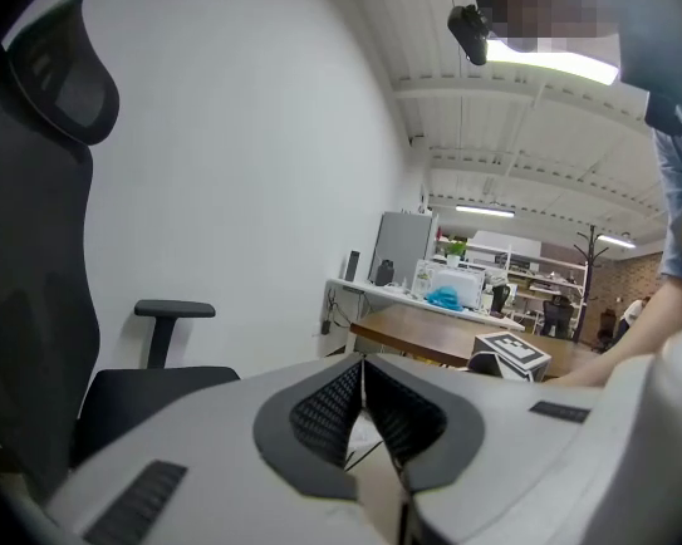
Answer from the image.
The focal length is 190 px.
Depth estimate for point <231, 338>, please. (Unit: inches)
29.1 in.
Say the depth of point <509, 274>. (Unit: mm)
2874 mm.
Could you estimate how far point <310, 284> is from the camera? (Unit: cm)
112.1 cm.
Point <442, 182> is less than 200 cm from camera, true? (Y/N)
N.
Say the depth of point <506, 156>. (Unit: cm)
175.8 cm.
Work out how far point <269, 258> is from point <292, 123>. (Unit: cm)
62.1 cm.
